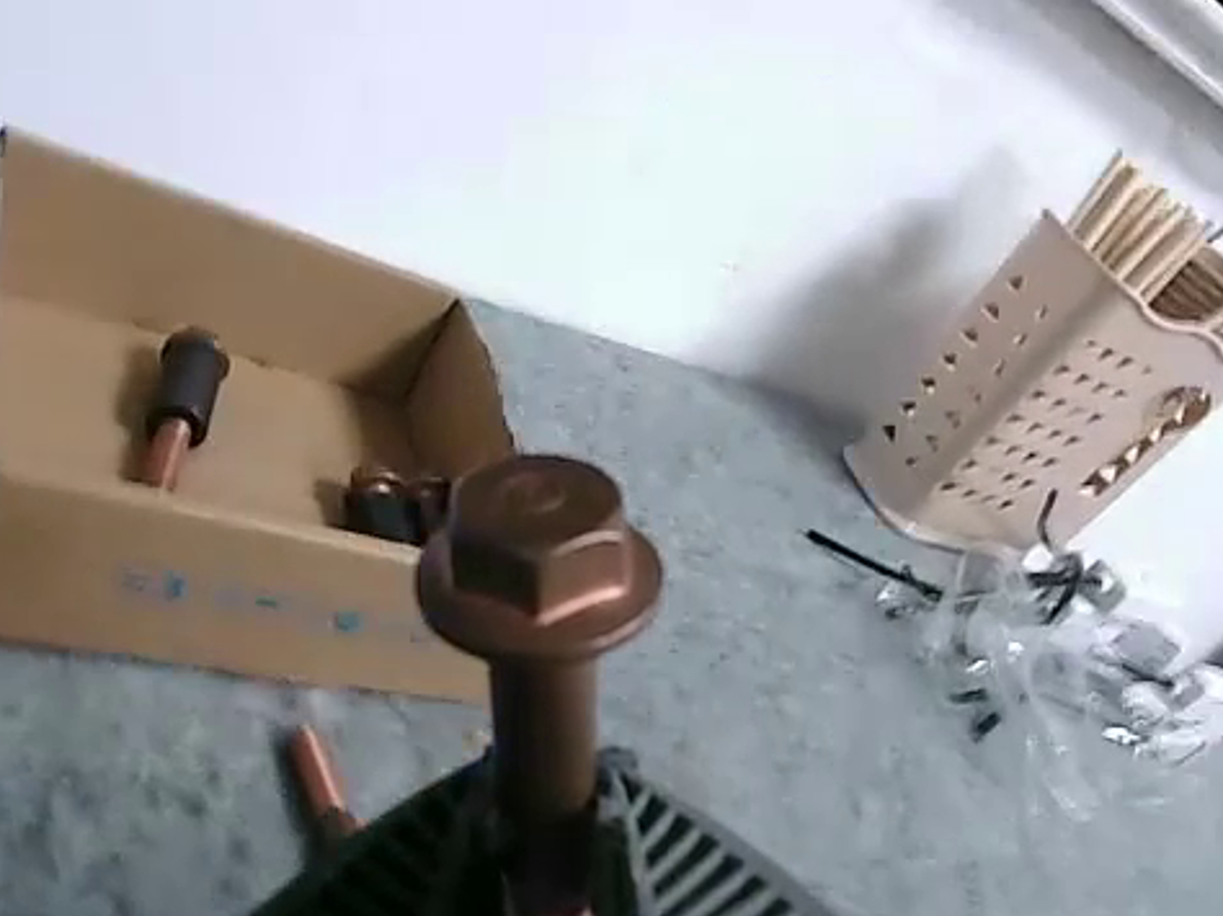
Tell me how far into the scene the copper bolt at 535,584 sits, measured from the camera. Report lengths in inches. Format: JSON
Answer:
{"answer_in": 3.7}
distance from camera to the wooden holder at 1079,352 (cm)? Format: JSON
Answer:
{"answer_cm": 54.3}
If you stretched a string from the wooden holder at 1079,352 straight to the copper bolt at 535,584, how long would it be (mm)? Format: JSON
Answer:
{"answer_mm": 520}
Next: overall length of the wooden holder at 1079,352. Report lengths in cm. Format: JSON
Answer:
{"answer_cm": 20.7}
